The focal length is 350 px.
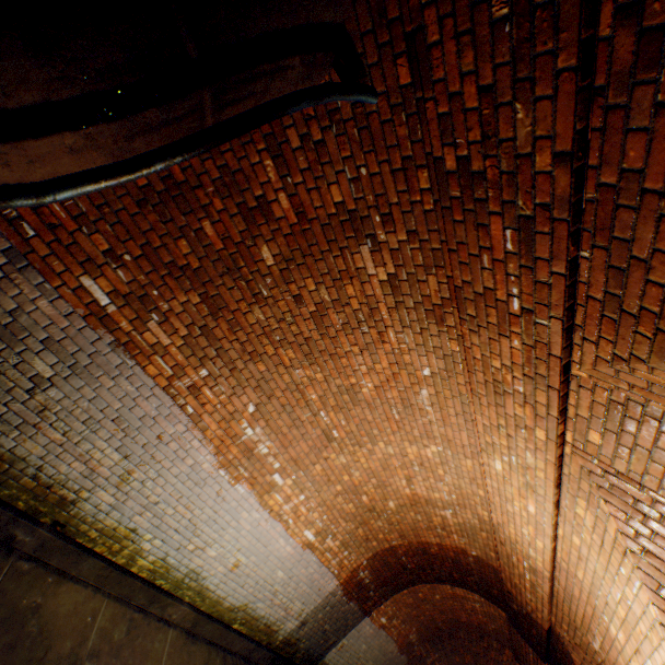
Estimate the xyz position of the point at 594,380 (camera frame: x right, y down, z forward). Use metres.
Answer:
(1.68, 0.30, 2.25)

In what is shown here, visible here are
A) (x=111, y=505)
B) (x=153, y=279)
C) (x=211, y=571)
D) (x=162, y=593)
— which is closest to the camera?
(x=153, y=279)

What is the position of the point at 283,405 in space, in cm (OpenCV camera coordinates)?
(-62, 92, 447)

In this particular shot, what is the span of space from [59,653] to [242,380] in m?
3.07

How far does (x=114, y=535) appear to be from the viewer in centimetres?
403

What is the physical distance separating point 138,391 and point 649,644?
4925 mm

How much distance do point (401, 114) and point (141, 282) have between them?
2.56 meters

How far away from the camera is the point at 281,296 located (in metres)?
3.60

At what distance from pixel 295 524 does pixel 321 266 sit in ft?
14.4

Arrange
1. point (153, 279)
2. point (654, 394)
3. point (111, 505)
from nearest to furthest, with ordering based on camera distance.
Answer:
point (654, 394) < point (153, 279) < point (111, 505)

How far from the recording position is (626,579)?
2857 mm

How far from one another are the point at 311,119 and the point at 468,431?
357 cm

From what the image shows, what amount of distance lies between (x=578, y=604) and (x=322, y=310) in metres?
4.76

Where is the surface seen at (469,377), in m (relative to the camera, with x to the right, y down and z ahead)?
(1.27, 0.42, 3.25)

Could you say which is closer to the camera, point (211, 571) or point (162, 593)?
point (162, 593)

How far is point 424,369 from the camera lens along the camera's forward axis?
12.4ft

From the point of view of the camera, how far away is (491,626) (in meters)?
9.57

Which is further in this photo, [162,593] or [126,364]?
[162,593]

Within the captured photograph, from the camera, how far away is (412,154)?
91.7 inches

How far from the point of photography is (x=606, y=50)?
1.31 metres

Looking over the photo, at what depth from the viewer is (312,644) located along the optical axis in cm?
739

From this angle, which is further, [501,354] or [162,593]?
[162,593]

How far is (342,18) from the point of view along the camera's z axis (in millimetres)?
2031
